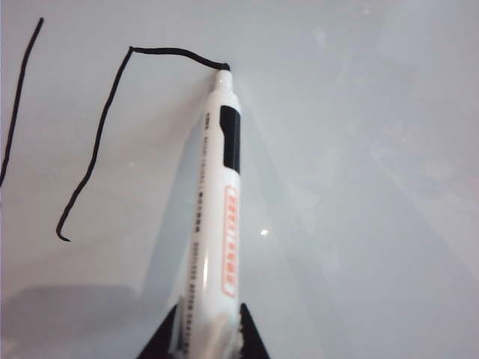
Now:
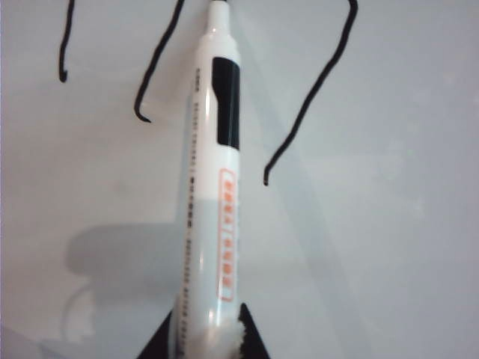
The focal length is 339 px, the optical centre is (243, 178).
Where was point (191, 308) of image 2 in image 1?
moved
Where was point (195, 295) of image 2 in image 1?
moved
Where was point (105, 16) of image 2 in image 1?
[33, 171]
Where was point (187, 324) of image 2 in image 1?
on the gripper
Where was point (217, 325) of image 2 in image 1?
moved
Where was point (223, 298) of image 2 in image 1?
moved
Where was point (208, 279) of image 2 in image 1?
moved
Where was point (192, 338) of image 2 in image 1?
moved
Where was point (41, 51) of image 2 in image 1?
out of view
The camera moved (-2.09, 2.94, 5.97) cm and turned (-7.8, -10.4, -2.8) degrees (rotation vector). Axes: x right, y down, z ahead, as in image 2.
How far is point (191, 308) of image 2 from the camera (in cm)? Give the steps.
Match in image 1: it moved, so can't triangulate
Depth ≈ 8.3 cm
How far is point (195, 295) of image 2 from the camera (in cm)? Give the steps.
Match in image 1: it moved, so can't triangulate
Depth ≈ 8.4 cm
